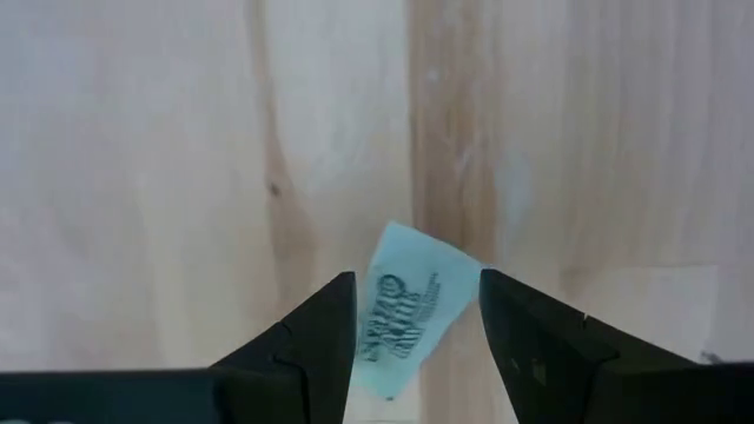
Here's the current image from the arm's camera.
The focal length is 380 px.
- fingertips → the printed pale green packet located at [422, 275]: 0.2 in
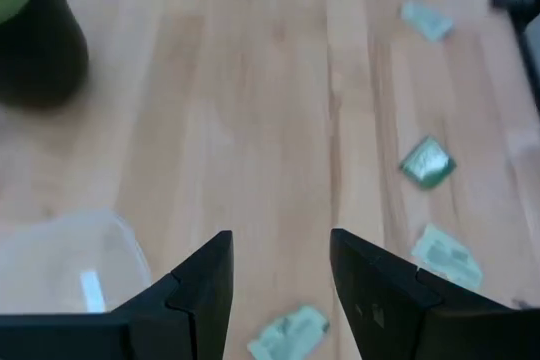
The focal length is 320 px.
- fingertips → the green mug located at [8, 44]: 9.2 in
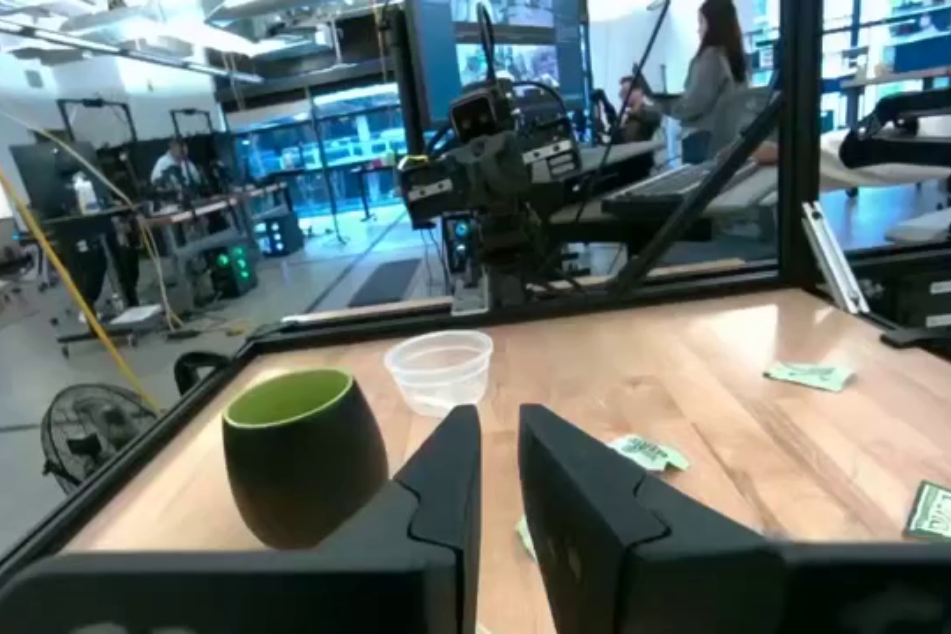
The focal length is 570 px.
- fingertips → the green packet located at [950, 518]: 13.8 in
